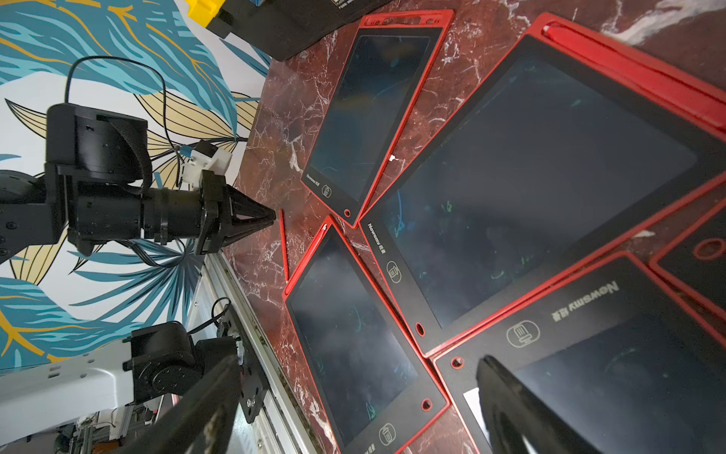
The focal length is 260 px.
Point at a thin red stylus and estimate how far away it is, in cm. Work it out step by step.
Location: (281, 218)
Endpoints: (280, 209), (287, 281)
Apparent size = √((287 − 280)² + (281 − 209)²) = 72 px
Real size ≈ 11.1 cm
Distance from the camera = focal length × real size / apparent size = 260 × 11.1 / 72 = 40.1 cm
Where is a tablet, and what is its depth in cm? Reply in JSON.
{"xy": [381, 394], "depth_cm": 23.8}
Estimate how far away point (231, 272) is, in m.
0.556
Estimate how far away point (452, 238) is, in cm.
21.1
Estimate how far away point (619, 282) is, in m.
0.141
